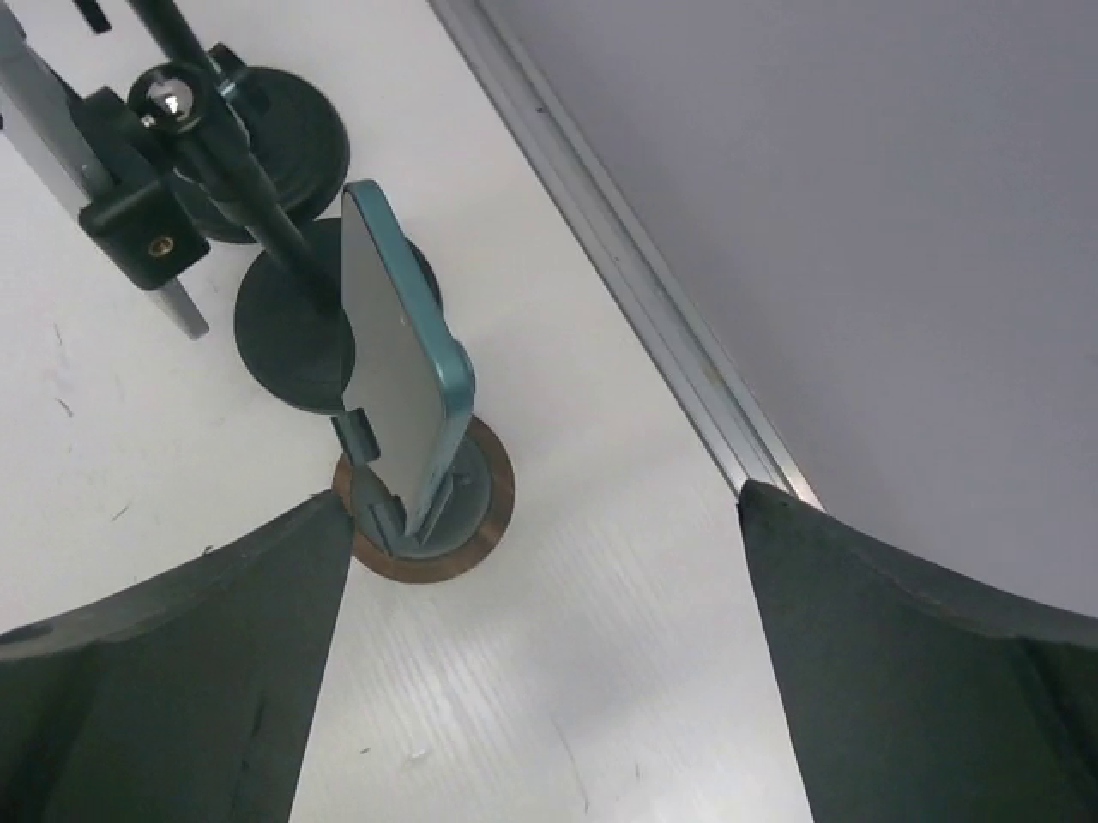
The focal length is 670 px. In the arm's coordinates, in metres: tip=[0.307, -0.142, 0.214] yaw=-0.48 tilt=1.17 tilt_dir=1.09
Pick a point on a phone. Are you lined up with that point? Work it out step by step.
Phone: pixel (414, 384)
Spot straight below the gripper: (550, 565)
Gap right in the picture ≈ -0.034 m
Gap up in the picture ≈ 0.033 m
Picture right, in the arm's axes = (cos(yaw), sin(yaw)) = (cos(-0.48), sin(-0.48)) = (0.887, -0.462)
Picture up, in the arm's axes = (-sin(yaw), cos(yaw)) = (0.462, 0.887)
Move = gap right * picture right + gap up * picture up = -0.034 * (0.887, -0.462) + 0.033 * (0.462, 0.887) = (-0.015, 0.045) m
New position = tip + move = (0.307, -0.142) + (-0.015, 0.045) = (0.292, -0.097) m
Length of the move = sqrt((-0.015)^2 + 0.045^2) = 0.047 m
Lined up (within 0.02 m)? 0.047 >= 0.02, so no
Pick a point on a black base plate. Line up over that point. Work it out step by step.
Black base plate: pixel (299, 138)
Spot straight below the gripper: (550, 565)
Gap right in the picture ≈ -0.147 m
Gap up in the picture ≈ 0.240 m
Picture right, in the arm's axes = (cos(yaw), sin(yaw)) = (cos(-0.48), sin(-0.48)) = (0.887, -0.462)
Picture up, in the arm's axes = (-sin(yaw), cos(yaw)) = (0.462, 0.887)
Move = gap right * picture right + gap up * picture up = -0.147 * (0.887, -0.462) + 0.240 * (0.462, 0.887) = (-0.020, 0.281) m
New position = tip + move = (0.307, -0.142) + (-0.020, 0.281) = (0.287, 0.139) m
Length of the move = sqrt((-0.020)^2 + 0.281^2) = 0.282 m
Lined up before the move (within 0.02 m)? 0.282 >= 0.02, so no
